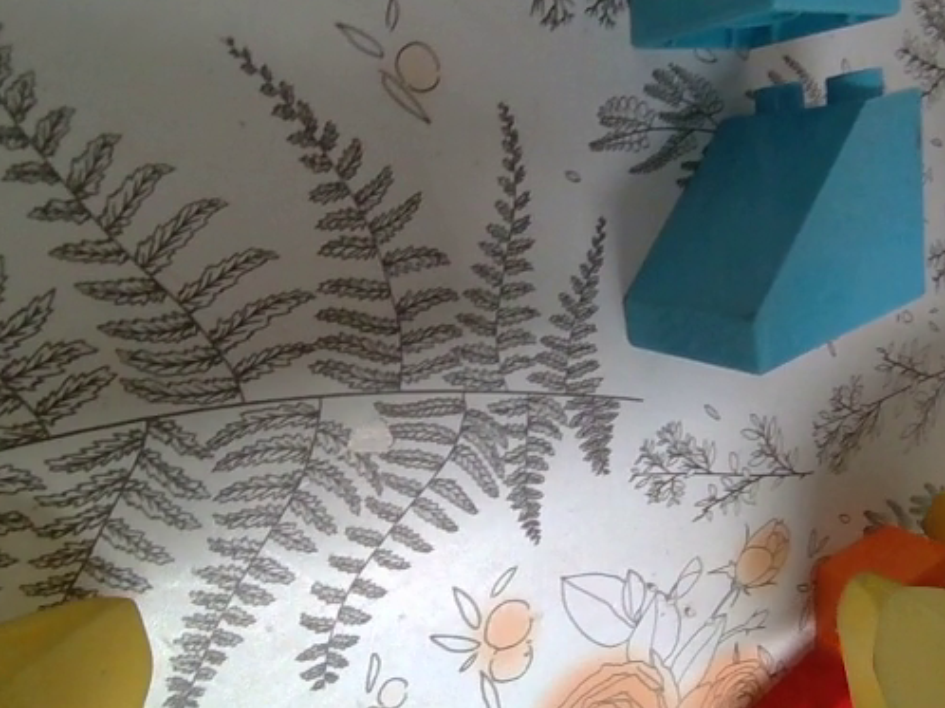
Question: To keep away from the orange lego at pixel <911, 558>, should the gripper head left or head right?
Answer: Left

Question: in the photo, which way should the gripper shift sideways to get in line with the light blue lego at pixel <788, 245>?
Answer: Right

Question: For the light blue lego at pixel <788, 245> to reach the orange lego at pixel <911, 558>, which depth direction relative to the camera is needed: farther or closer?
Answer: Farther

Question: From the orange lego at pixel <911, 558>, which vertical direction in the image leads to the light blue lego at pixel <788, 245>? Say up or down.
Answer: Up

